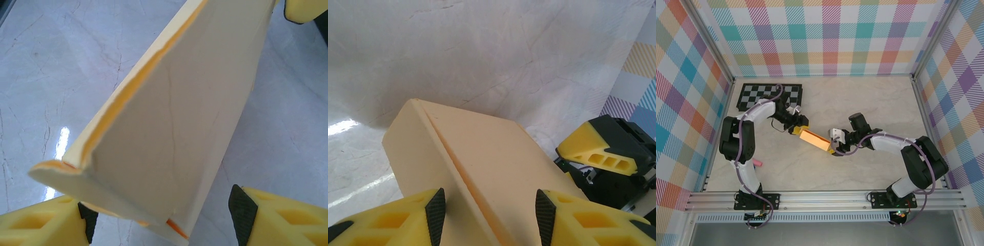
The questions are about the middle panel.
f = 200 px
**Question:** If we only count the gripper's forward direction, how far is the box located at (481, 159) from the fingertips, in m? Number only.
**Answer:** 0.037

